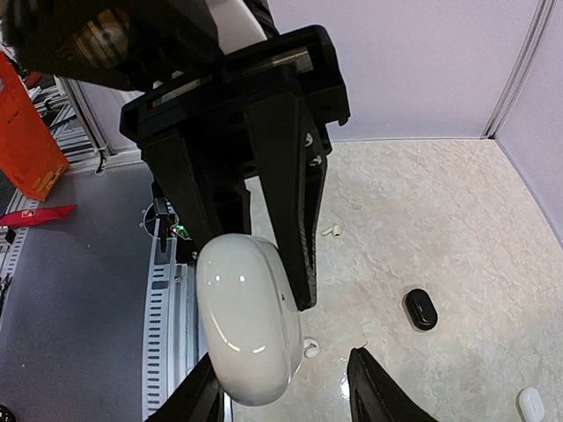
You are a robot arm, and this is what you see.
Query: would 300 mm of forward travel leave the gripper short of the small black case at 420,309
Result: No
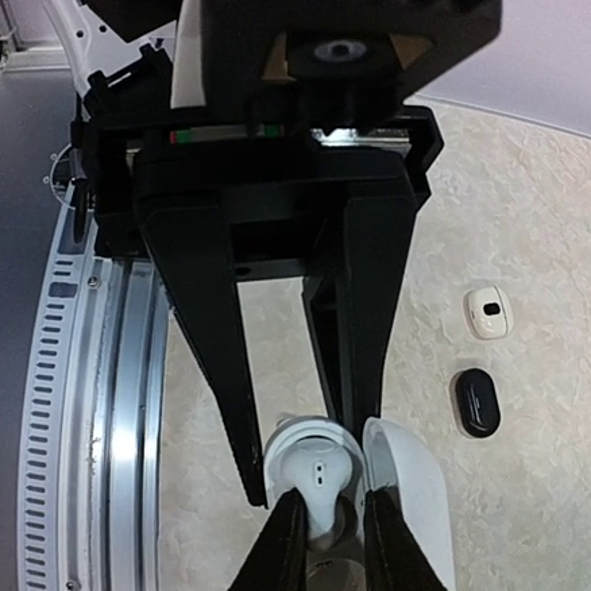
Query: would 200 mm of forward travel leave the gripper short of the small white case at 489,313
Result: Yes
